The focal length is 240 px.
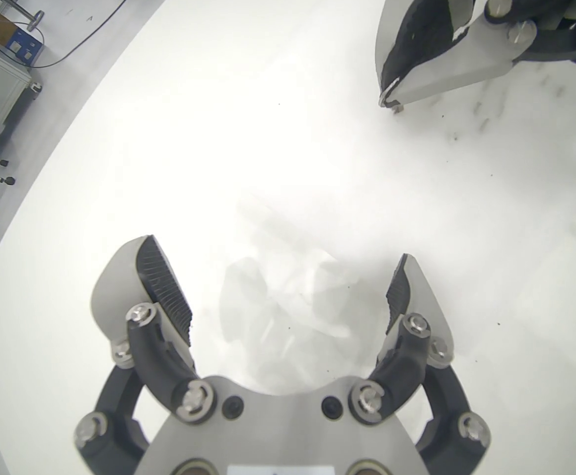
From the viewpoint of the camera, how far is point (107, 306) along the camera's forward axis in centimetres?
7.6

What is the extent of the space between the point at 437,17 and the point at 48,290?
1.203 feet

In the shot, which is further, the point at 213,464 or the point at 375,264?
the point at 375,264

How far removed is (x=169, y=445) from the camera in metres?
0.050

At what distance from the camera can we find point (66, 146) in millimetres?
260

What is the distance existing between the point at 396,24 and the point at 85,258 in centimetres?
28.9

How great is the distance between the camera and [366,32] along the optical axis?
0.549ft

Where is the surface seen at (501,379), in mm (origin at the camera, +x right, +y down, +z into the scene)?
(111, 74, 112)

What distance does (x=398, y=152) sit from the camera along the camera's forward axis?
0.145 m

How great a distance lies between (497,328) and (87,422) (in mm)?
177

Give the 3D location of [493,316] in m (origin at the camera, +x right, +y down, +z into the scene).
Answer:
(0.109, 0.042, 0.118)

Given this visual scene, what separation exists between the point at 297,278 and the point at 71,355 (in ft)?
0.753

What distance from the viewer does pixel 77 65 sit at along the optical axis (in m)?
1.809

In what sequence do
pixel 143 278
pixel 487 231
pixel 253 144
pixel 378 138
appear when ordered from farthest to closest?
1. pixel 253 144
2. pixel 378 138
3. pixel 487 231
4. pixel 143 278

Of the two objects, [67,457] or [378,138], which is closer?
[378,138]

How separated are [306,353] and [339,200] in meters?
0.098

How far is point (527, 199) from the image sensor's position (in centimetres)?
12.1

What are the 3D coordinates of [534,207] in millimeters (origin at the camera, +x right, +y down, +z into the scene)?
(134, -17, 120)

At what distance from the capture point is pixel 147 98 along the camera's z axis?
9.01 inches

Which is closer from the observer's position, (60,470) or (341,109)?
(341,109)

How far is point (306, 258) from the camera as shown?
15.2cm

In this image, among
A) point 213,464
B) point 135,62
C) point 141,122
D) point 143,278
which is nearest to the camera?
point 213,464

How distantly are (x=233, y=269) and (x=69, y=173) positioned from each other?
0.779ft
